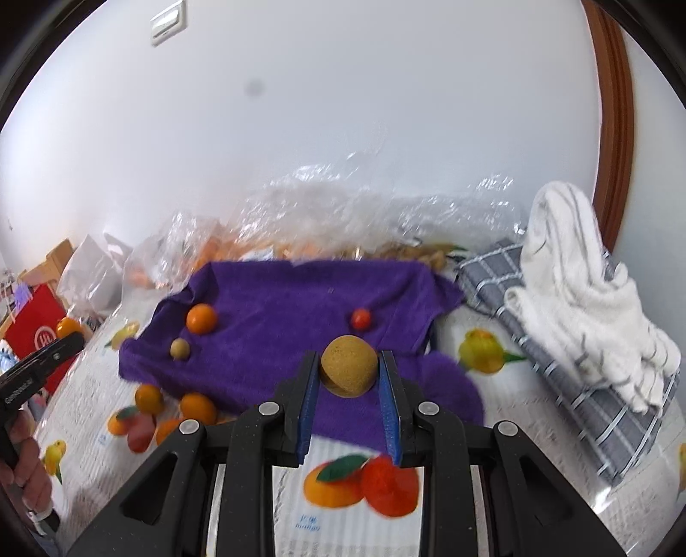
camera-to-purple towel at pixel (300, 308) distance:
31.6 cm
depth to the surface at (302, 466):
16.7 cm
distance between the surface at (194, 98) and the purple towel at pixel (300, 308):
42.3 cm
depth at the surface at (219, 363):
25.2 cm
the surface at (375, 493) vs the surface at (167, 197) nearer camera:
the surface at (375, 493)
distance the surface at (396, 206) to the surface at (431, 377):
21.6 cm
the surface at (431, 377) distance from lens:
18.7 cm
